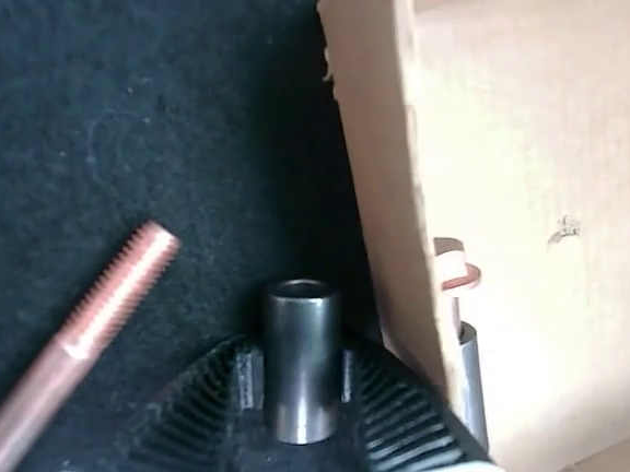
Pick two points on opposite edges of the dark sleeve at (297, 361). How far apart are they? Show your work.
Actual span ≈ 1.8 cm
Edge pixels: (265, 362), (342, 361)
Apparent span = sqrt((342 - 265)^2 + (362 - 361)^2) = 77 px
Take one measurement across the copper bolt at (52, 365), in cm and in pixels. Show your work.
Actual span ≈ 1.1 cm
Edge pixels: (38, 355), (77, 383)
Apparent span = sqrt((77 - 38)^2 + (383 - 355)^2) = 48 px
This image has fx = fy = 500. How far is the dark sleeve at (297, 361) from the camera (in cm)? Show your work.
Depth = focal length * actual span / apparent span = 500 * 1.8 / 77 = 11.7 cm
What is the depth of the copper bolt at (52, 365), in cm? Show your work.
Depth = focal length * actual span / apparent span = 500 * 1.1 / 48 = 11.5 cm
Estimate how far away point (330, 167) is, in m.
0.128
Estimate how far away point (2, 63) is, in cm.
10.2
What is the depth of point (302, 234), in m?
0.130
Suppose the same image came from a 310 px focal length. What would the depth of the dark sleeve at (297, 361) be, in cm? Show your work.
Depth = focal length * actual span / apparent span = 310 * 1.8 / 77 = 7.2 cm
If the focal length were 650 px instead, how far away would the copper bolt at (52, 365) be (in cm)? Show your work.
Depth = focal length * actual span / apparent span = 650 * 1.1 / 48 = 14.9 cm
